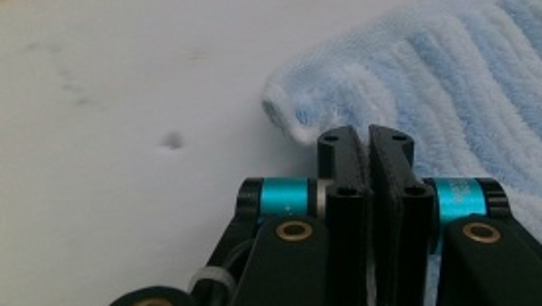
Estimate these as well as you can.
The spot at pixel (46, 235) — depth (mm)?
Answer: 123
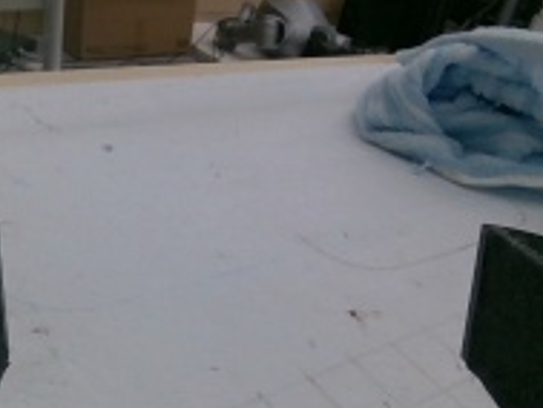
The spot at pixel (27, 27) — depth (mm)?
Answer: 2260
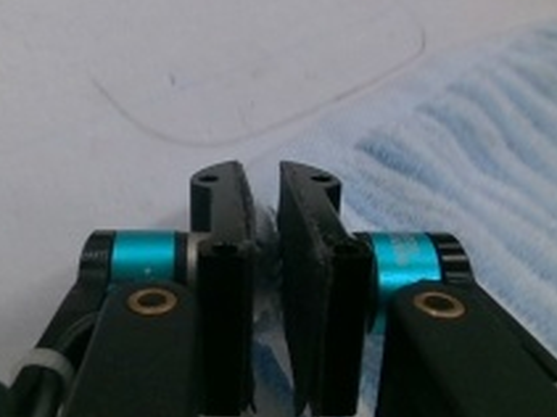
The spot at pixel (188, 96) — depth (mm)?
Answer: 170
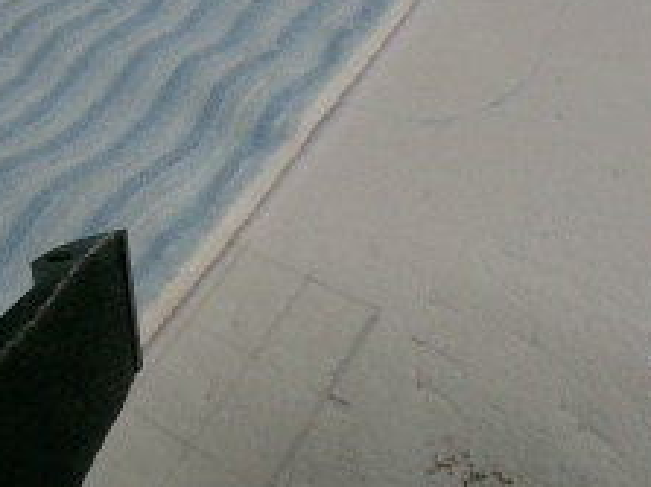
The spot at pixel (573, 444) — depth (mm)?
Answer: 127
